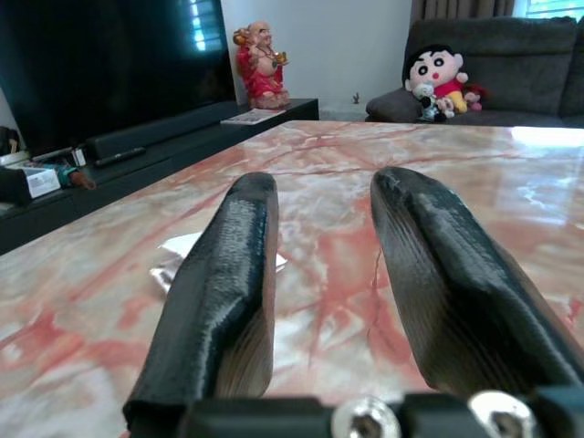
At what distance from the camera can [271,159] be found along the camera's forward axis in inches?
25.81

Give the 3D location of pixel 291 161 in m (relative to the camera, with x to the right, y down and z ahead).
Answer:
(0.000, -0.086, 0.627)

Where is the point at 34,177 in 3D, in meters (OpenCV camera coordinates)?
(-0.697, -0.096, 1.002)

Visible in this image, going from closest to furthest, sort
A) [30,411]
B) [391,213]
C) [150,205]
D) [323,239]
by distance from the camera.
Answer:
[391,213]
[30,411]
[323,239]
[150,205]

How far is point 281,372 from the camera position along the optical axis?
24.1 cm

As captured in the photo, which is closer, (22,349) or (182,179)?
(22,349)

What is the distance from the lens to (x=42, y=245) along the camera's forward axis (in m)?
0.449

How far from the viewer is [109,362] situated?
26.3cm

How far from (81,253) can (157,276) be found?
144mm

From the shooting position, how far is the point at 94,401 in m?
0.235

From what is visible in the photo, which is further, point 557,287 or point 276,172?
point 276,172

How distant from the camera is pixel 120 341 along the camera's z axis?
0.281 metres

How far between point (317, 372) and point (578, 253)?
10.38 inches

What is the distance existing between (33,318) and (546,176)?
592 mm

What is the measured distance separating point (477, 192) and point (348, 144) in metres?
0.282

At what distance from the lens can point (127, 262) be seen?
387 millimetres

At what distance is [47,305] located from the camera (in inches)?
13.14

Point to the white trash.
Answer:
(186, 251)
